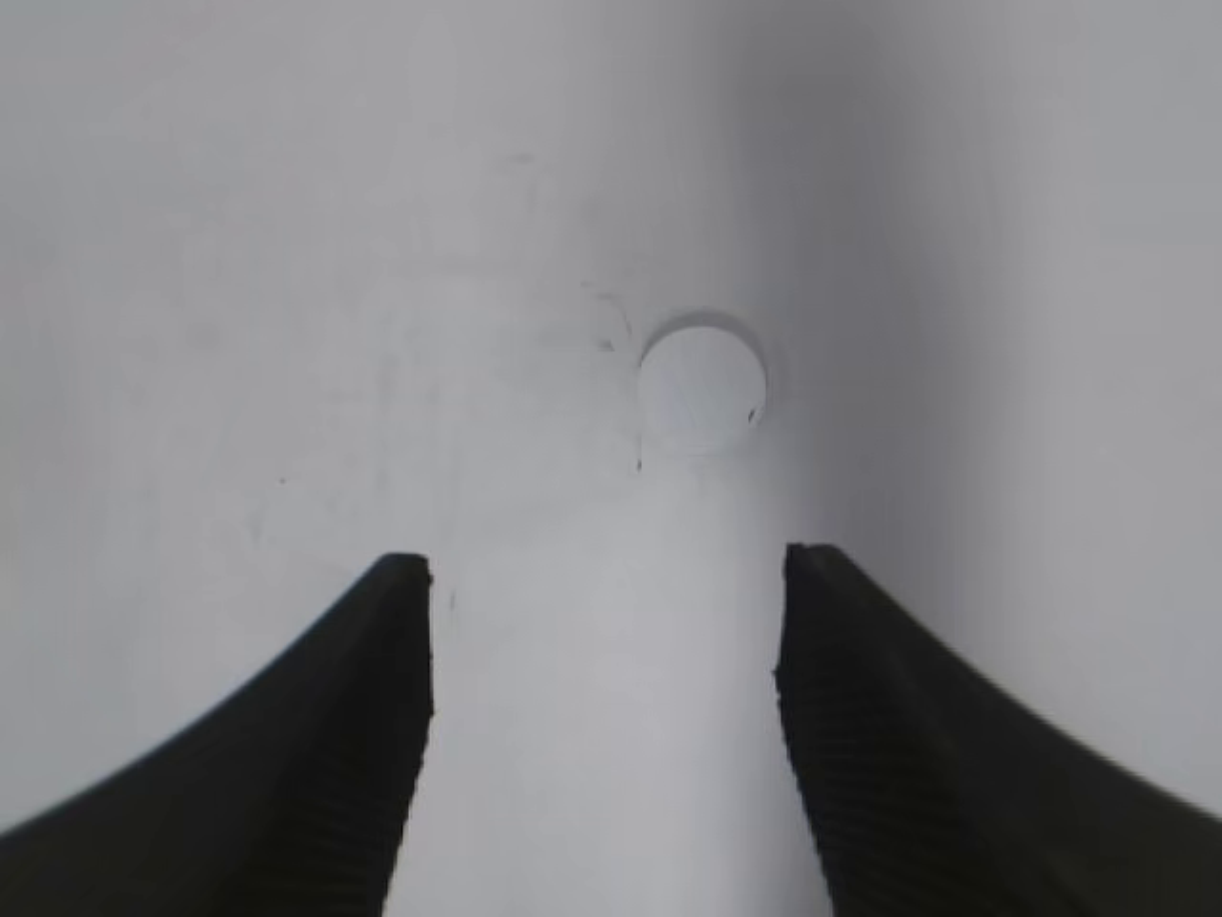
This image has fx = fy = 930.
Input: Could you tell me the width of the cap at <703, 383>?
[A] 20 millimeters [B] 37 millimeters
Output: [B] 37 millimeters
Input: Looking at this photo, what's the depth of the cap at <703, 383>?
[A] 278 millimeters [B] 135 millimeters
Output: [A] 278 millimeters
